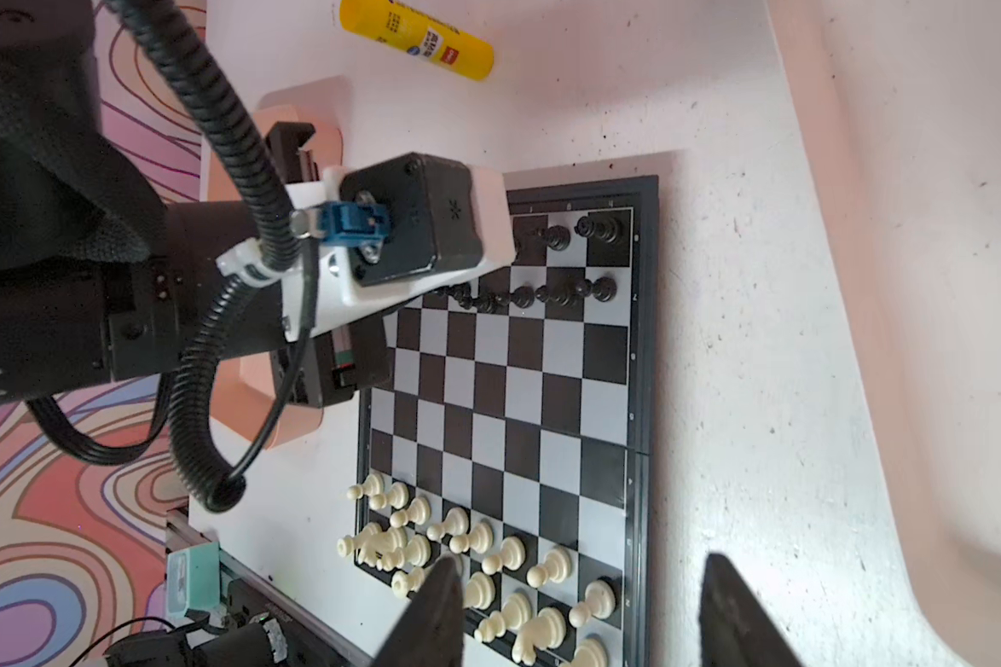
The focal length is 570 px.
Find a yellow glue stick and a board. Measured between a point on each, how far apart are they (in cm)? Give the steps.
Yellow glue stick: pixel (378, 18), depth ≈ 31.7 cm
Board: pixel (509, 423), depth ≈ 33.0 cm
Gap across the image ≈ 22.5 cm
Depth gap = 33.0 − 31.7 = 1.3 cm
Distance = √(gap across the image² + depth gap²) = √(22.5² + 1.3²) = 22.5 cm
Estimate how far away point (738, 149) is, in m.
0.273
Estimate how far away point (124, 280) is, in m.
0.187
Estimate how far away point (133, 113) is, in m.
0.706
